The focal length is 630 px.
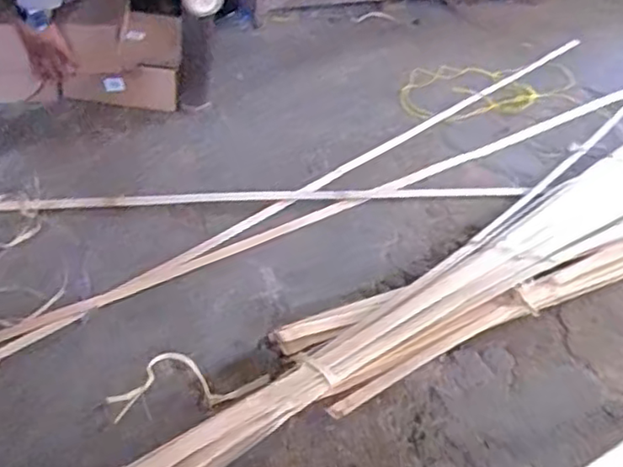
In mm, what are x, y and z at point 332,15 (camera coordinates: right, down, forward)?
(55, -613, 1738)

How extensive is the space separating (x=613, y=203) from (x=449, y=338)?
466 mm

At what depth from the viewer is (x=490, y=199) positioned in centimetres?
121.3

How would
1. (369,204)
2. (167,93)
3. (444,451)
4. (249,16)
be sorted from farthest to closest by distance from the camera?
(249,16), (167,93), (369,204), (444,451)

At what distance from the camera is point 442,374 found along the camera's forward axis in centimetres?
89.6

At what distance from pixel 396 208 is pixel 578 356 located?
37.9cm

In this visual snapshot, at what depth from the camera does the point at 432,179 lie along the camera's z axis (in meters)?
1.240

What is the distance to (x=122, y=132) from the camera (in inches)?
48.57

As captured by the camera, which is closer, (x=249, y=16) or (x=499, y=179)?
(x=499, y=179)

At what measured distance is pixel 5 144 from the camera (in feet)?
3.757

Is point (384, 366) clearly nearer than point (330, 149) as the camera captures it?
Yes

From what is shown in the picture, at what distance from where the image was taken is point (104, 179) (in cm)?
110.0

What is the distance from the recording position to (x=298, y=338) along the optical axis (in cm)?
87.5

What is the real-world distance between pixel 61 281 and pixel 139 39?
660 mm

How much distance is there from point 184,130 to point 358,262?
488 millimetres

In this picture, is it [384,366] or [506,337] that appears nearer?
[384,366]

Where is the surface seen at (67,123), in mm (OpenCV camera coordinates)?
(-494, -223, 1210)

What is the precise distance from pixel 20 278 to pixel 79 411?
24.2 centimetres

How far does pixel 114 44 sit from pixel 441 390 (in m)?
0.857

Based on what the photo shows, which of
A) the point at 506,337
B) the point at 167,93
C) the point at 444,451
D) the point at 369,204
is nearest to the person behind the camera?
the point at 444,451

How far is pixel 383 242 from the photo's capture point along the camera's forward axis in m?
1.081

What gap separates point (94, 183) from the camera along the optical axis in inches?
42.87

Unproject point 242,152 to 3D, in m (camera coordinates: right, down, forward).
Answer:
(-0.141, -0.163, 1.239)
